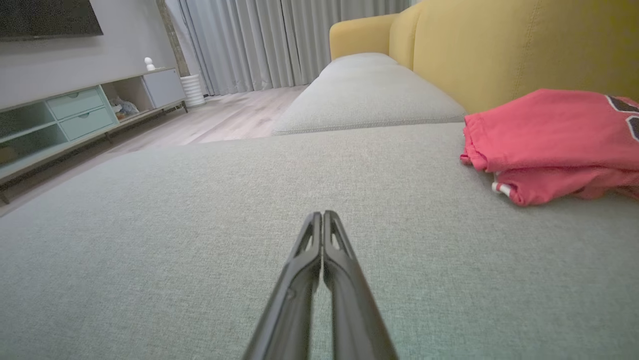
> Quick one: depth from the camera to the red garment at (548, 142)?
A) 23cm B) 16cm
A) 23cm
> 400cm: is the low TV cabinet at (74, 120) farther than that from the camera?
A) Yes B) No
B) No
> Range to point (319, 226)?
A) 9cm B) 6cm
A) 9cm
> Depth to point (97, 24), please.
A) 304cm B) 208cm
B) 208cm
